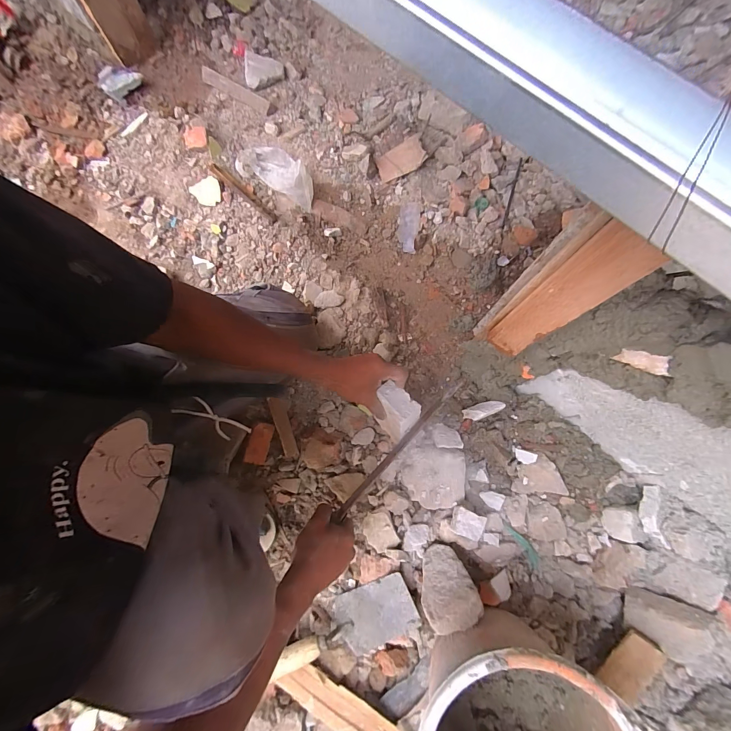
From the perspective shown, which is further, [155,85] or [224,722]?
[155,85]

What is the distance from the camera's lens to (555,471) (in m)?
0.573

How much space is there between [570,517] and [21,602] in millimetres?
681

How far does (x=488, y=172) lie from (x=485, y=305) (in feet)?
0.990

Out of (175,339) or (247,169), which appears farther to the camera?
(247,169)

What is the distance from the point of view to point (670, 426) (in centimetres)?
42.9

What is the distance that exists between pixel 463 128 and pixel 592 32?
0.647 meters

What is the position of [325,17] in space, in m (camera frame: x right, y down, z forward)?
(-0.102, -0.878, 0.852)

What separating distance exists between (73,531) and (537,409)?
2.112ft

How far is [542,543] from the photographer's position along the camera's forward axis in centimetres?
57.5

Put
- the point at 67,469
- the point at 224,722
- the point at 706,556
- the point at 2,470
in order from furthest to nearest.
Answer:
the point at 706,556
the point at 224,722
the point at 67,469
the point at 2,470

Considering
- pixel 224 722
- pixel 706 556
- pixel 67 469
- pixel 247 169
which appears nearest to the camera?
pixel 67 469

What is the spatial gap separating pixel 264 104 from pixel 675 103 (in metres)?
0.854

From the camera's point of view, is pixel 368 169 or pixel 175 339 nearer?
pixel 175 339

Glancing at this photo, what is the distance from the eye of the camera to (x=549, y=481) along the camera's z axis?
1.890 feet

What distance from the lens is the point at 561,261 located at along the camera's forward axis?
0.372m

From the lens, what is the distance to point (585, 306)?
0.361m

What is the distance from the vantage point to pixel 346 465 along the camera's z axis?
2.048 ft

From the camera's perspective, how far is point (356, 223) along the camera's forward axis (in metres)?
0.790

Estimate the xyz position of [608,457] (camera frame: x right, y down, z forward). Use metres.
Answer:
(0.418, 0.159, 0.580)

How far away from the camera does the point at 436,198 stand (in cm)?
75.1

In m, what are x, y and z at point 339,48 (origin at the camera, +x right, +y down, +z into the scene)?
(-0.067, -0.798, 0.849)

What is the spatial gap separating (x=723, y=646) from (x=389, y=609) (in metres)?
0.482
